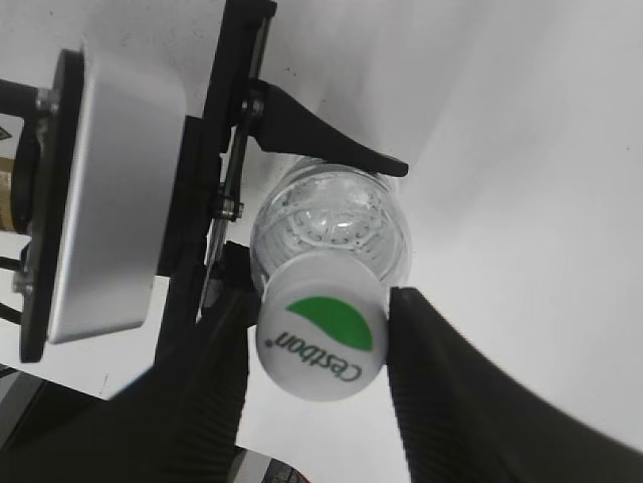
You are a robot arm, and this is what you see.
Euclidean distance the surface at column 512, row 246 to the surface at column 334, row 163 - 13.2 centimeters
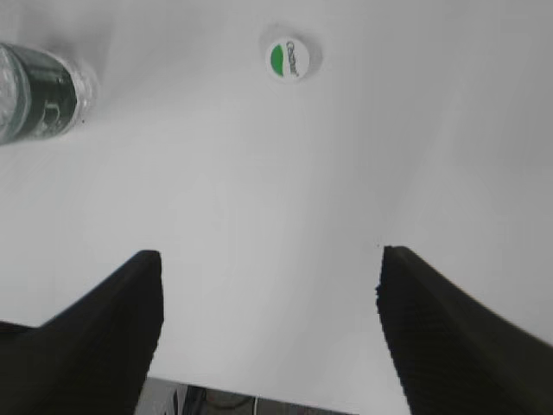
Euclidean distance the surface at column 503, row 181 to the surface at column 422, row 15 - 12.8 centimeters
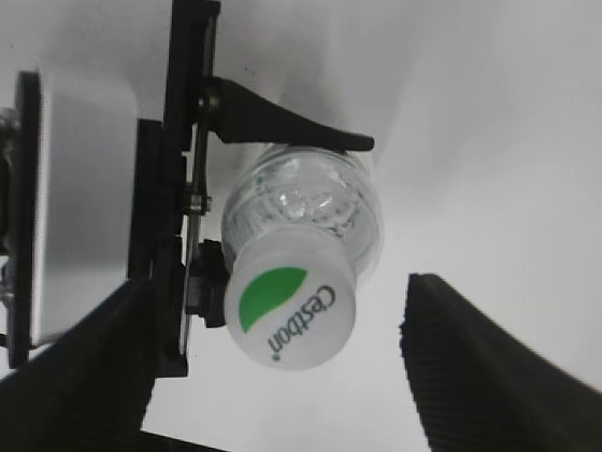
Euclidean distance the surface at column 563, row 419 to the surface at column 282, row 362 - 7.0 centimeters
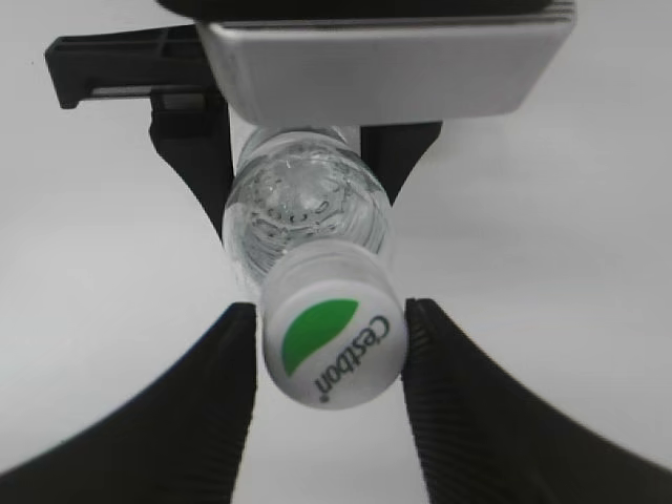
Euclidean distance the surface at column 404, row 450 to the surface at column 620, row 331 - 15.1 centimeters
